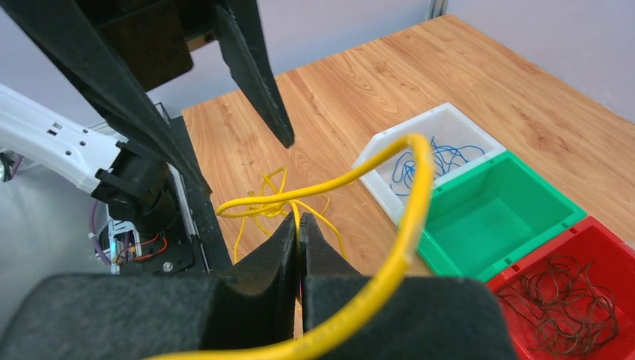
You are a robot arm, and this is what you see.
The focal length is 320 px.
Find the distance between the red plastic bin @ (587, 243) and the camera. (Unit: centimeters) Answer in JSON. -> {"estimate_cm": 37.9}
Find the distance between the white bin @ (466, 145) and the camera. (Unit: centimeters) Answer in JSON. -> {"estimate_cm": 49.3}
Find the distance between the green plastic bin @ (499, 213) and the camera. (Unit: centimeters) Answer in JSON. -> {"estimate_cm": 47.0}
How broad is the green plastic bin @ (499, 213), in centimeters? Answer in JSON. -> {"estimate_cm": 12.1}
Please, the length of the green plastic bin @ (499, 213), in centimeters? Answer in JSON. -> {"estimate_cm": 18.3}
